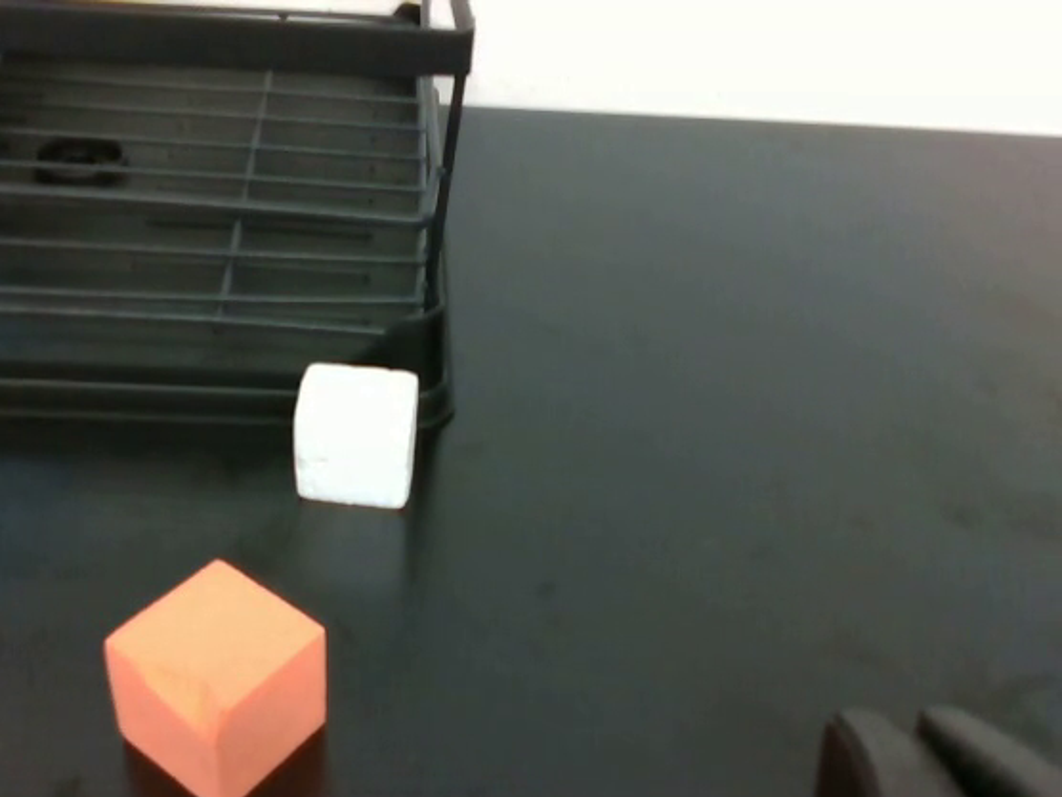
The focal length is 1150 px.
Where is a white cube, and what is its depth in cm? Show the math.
Pixel: (358, 436)
Endpoints: (347, 503), (361, 368)
Size in the image = sqrt((361 - 347)^2 + (503 - 368)^2) = 136 px
True size ≈ 4.5 cm
Distance from the camera = focal length * true size / size in the image = 1150 * 4.5 / 136 = 38.1 cm
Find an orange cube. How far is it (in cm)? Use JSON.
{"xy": [216, 681], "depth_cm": 27.7}
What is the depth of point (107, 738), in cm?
30.4
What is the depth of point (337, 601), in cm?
34.8
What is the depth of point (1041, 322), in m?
0.52
